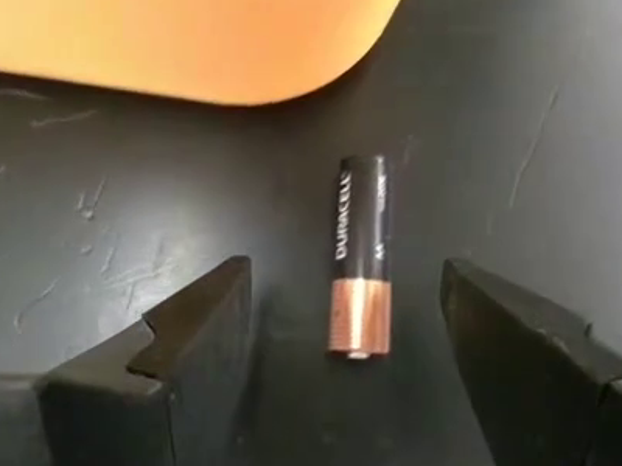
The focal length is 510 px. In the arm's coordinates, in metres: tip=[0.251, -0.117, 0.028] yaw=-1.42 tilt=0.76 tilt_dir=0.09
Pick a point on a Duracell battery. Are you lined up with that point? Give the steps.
Duracell battery: at (361, 253)
Where the gripper would land, going straight down: (337, 303)
Error right in the picture ≈ 0.007 m
Error up in the picture ≈ 0.012 m
Picture right, in the arm's axes = (cos(yaw), sin(yaw)) = (cos(-1.42), sin(-1.42)) = (0.150, -0.989)
Picture up, in the arm's axes = (-sin(yaw), cos(yaw)) = (0.989, 0.150)
Move = error right × picture right + error up × picture up = 0.007 × (0.150, -0.989) + 0.012 × (0.989, 0.150) = (0.013, -0.005) m
Goal = tip + move = (0.251, -0.117) + (0.013, -0.005) = (0.264, -0.122) m
Distance to move = √(0.013² + (-0.005)²) = 0.014 m
Lined up (within 0.02 m)? 0.014 < 0.02, so yes
